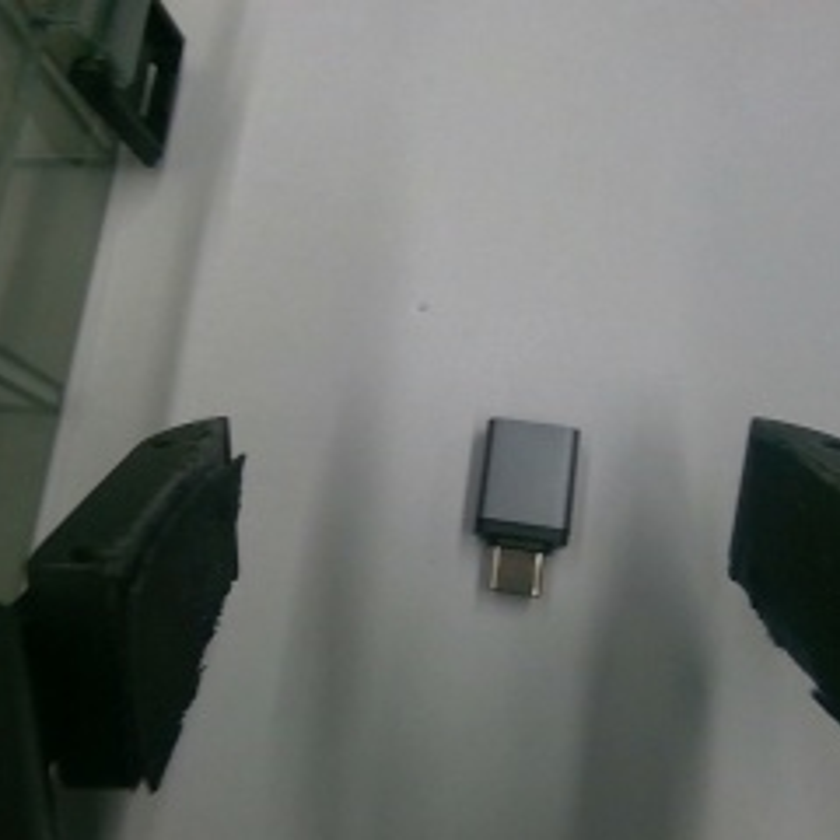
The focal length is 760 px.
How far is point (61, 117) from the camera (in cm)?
12.0
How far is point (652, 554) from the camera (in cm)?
12.0
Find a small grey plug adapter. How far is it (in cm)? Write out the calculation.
Position in the image: (526, 502)
Edge pixels: (514, 594), (535, 424)
Span in the image = √((535 - 514)² + (594 - 424)²) = 171 px
Actual span ≈ 2.7 cm
Depth = focal length · actual span / span in the image = 760 · 2.7 / 171 = 12.0 cm
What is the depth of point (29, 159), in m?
0.113
